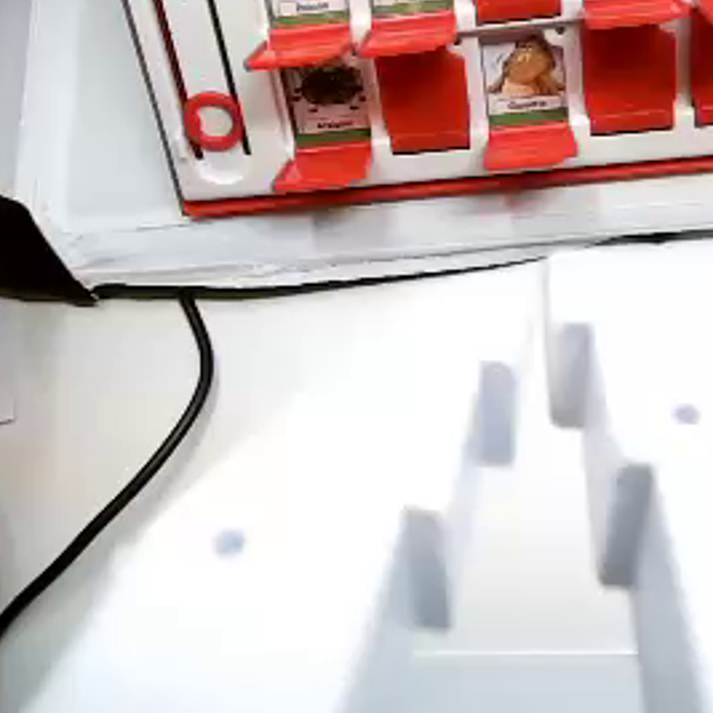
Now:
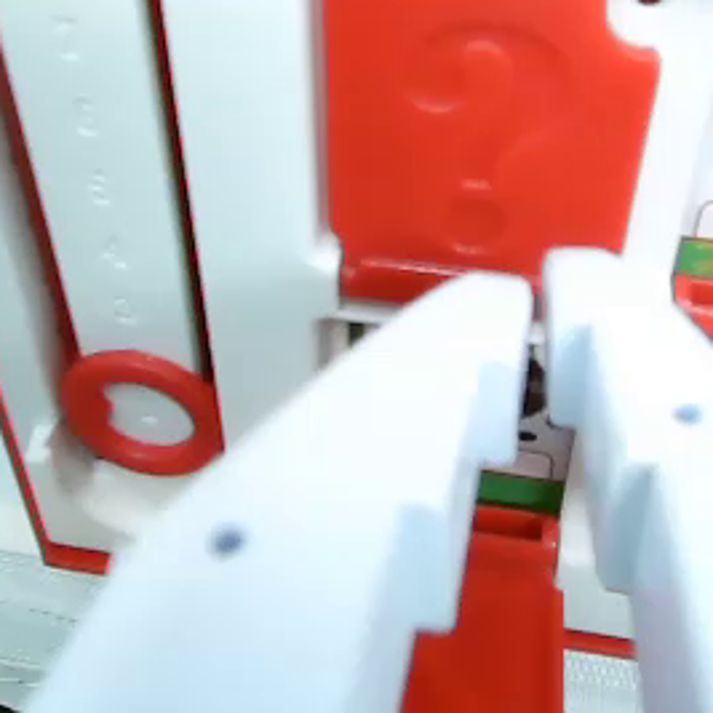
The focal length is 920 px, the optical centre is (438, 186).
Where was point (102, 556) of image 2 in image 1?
[213, 202]
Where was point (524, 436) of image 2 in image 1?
[353, 108]
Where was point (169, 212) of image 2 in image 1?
[212, 28]
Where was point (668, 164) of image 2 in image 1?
out of view
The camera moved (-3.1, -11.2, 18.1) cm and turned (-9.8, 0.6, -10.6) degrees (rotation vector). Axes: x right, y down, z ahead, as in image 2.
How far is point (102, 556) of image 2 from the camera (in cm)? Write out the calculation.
Same point in image 1: (213, 202)
Lens distortion: small
With the camera's turn undone = (213, 202) rotated by (9.8, -0.6, 10.6) degrees = (215, 1)
Disparity in y = 1 − 556 = -555 px
Pixels from centre = 1 − 186 = -185 px
Depth = (focal length × move down − pixels from centre × move ahead) ÷ disparity = (920 × (-11.2) − (-185) × 18.1) ÷ (-555) = (-10304 − (-3348.5)) ÷ (-555) = -6955.5 ÷ (-555) = 12.5 cm
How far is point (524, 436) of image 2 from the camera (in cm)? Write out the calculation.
Same point in image 1: (353, 108)
Lens distortion: small
With the camera's turn undone = (353, 108) rotated by (9.8, -0.6, 10.6) degrees = (372, -70)
Disparity in y = -70 − 436 = -506 px
Pixels from centre = -70 − 186 = -256 px
Depth = (focal length × move down − pixels from centre × move ahead) ÷ disparity = (920 × (-11.2) − (-256) × 18.1) ÷ (-506) = (-10304 − (-4633.6)) ÷ (-506) = -5670.4 ÷ (-506) = 11.2 cm
